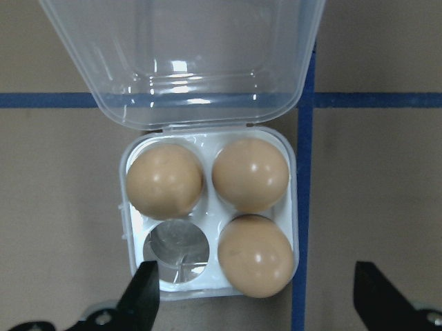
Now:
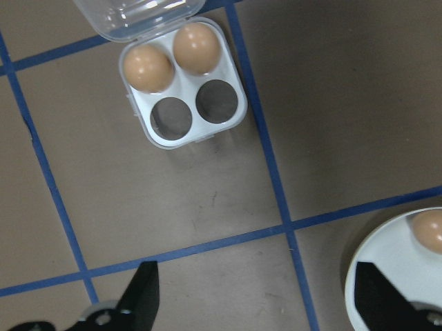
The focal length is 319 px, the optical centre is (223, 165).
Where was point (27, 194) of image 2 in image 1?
out of view
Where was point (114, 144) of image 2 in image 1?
[81, 244]
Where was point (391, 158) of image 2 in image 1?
out of view
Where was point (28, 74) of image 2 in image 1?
out of view
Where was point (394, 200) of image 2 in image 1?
out of view
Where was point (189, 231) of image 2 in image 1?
out of view
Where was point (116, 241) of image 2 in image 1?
out of view
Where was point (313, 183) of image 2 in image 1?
out of view
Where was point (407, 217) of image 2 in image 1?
out of view
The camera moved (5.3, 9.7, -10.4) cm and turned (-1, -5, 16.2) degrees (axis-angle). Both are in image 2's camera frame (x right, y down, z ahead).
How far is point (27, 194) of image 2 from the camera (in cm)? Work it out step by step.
Match in image 1: out of view, so can't triangulate
Depth ≈ 35.0 cm
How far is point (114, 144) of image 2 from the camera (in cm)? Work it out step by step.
Match in image 1: (81, 244)
Lens distortion: small
Without the rotation = (81, 244) rotated by (1, 5, -16.2) degrees = (139, 267)
Disparity in y = 267 − 144 = 123 px
Pixels from centre = 267 − 165 = 102 px
Depth = (focal length × move down − pixels from centre × move ahead) ÷ disparity = (319 × 9.7 − 102 × (-10.4)) ÷ 123 = (3094.3 − (-1060.8)) ÷ 123 = 4155.1 ÷ 123 = 33.8 cm
